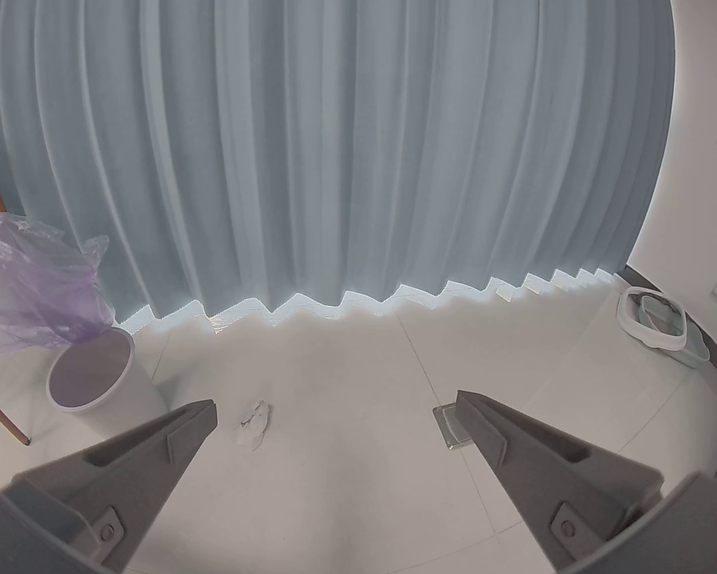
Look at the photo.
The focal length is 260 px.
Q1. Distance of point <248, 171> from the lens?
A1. ~59.5 centimetres

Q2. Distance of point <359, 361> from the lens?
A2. ~74.7 centimetres

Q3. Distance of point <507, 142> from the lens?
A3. ~69.5 centimetres

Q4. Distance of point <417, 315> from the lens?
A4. ~91.8 centimetres

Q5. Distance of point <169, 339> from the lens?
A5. ~74.1 centimetres

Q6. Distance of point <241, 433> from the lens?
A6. ~49.2 centimetres

